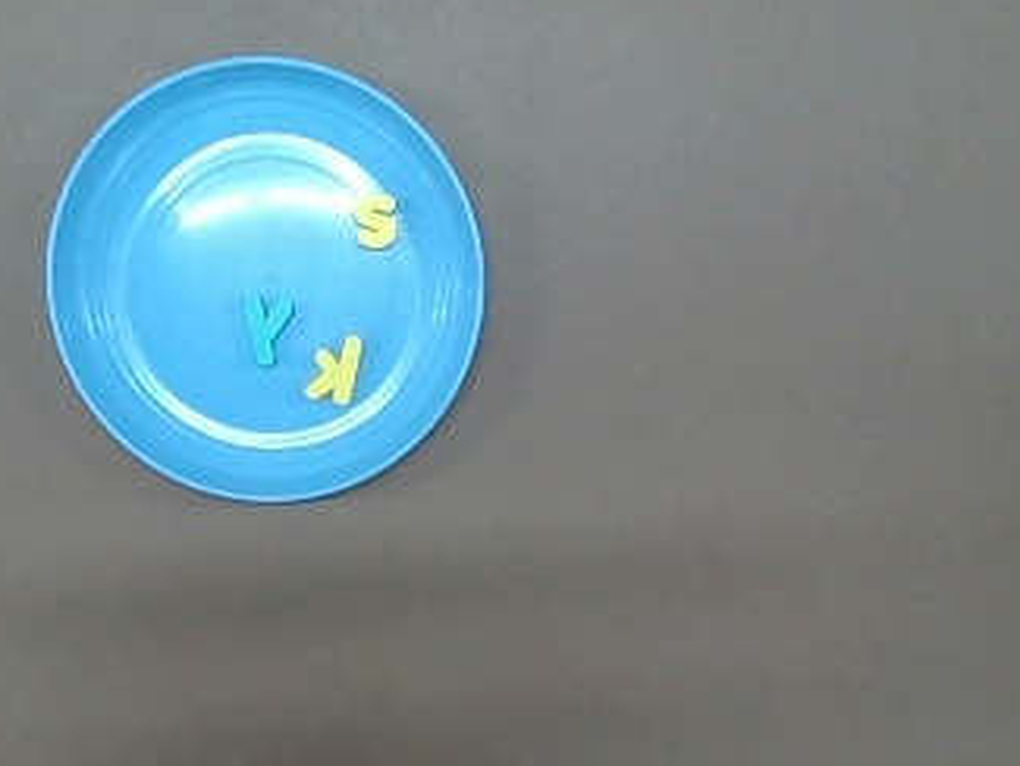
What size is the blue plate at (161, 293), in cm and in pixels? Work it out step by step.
True size ≈ 20.0 cm
Edges: (108, 120), (425, 438)
Size in pixels = √((425 - 108)² + (438 - 120)²) = 449 px
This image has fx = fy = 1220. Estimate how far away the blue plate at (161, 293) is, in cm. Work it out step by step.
Distance = focal length · true size / size in pixels = 1220 · 20.0 / 449 = 54.3 cm
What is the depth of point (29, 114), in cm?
55.5
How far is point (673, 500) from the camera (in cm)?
60.4
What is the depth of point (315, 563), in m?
0.60
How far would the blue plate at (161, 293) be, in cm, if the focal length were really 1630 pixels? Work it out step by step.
Distance = focal length · true size / size in pixels = 1630 · 20.0 / 449 = 72.6 cm
